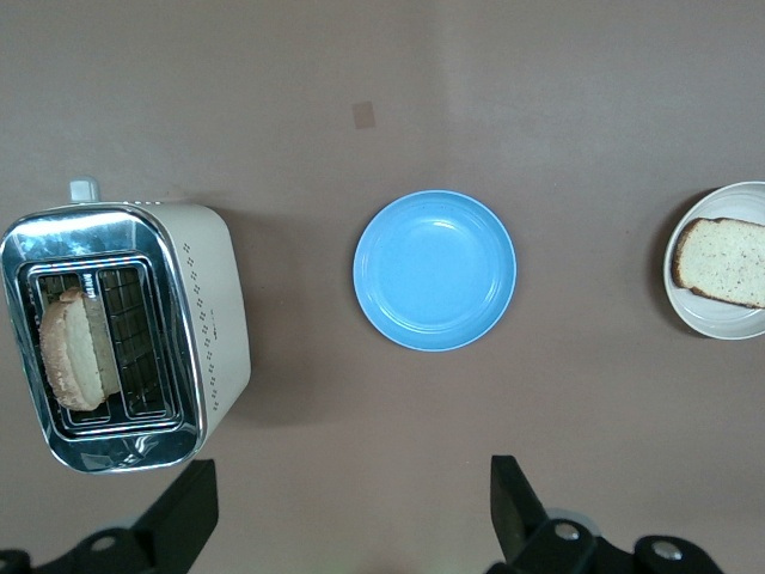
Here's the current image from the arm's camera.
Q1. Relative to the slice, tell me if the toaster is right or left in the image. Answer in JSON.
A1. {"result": "left"}

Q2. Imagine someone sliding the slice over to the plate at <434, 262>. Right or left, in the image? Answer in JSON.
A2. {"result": "left"}

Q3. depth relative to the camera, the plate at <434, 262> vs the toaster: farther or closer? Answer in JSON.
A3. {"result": "farther"}

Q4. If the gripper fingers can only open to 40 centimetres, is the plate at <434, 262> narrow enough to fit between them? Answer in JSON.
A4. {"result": true}

